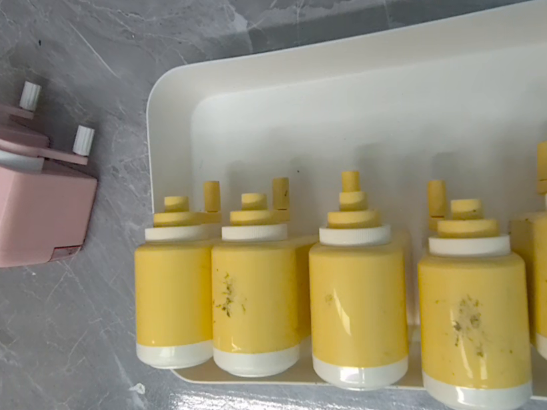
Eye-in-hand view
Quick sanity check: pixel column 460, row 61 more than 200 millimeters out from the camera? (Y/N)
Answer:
Y
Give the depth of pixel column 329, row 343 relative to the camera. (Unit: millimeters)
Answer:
approximately 207 millimeters
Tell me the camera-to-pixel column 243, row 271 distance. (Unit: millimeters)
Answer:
approximately 221 millimeters
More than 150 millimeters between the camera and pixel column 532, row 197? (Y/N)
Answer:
Y
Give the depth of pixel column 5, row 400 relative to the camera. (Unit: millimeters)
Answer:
approximately 394 millimeters
